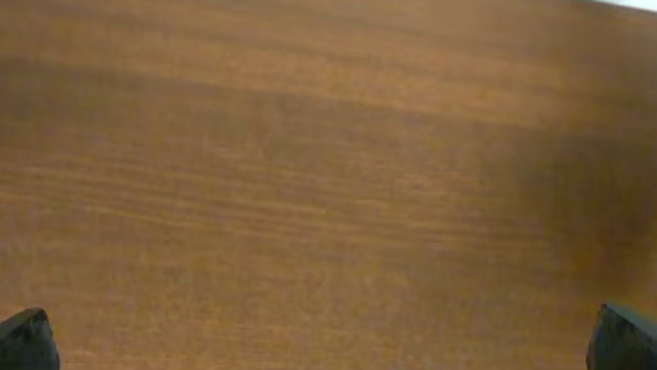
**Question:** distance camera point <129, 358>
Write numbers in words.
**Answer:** Thirty centimetres.

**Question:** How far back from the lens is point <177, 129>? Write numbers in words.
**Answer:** Thirty-six centimetres.

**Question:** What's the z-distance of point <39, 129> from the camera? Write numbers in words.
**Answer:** Thirty-four centimetres.

